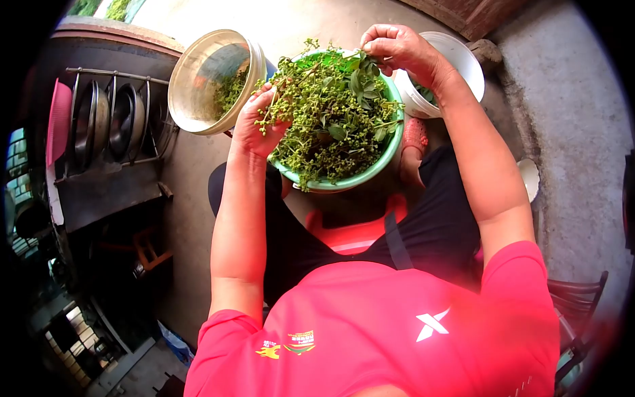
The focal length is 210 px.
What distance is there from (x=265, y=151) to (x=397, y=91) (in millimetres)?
318

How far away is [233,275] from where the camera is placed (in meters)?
0.288

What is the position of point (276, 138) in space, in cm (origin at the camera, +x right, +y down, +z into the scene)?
(-6.6, -9.5, 31.9)

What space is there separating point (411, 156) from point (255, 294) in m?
0.593

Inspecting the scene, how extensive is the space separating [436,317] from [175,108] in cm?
73.7

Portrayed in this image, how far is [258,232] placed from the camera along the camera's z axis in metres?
0.308

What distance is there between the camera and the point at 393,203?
70.3 cm

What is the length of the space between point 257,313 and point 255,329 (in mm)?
41

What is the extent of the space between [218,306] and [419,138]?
0.729 meters

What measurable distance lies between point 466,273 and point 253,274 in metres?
0.392

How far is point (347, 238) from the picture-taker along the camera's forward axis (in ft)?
1.810

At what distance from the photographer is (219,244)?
296 millimetres

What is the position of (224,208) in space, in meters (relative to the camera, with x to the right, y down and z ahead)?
(-0.143, 0.015, 0.299)

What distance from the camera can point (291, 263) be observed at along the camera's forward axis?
46.3 centimetres

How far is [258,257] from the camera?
0.312 metres

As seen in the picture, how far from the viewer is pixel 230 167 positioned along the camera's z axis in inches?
11.64

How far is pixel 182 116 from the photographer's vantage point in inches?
19.07

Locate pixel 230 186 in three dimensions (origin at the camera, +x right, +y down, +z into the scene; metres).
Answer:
(-0.132, -0.019, 0.296)
